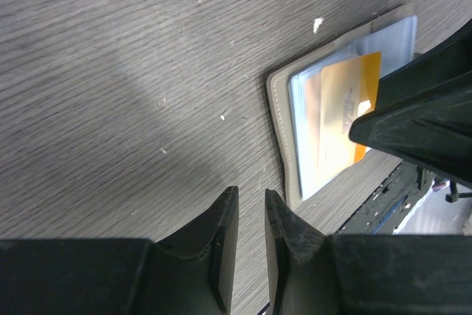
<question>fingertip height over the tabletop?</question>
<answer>0.8 inches.</answer>
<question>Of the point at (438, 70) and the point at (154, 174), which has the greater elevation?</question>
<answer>The point at (438, 70).</answer>
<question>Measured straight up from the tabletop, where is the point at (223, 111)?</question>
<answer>0.0 inches.</answer>
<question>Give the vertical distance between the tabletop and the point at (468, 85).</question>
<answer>3.2 inches.</answer>
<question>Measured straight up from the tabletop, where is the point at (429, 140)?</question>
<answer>2.7 inches.</answer>
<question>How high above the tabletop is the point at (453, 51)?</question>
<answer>2.1 inches.</answer>
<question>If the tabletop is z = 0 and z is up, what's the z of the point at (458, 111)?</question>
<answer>3.1 inches.</answer>
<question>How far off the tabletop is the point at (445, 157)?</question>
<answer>3.0 inches.</answer>
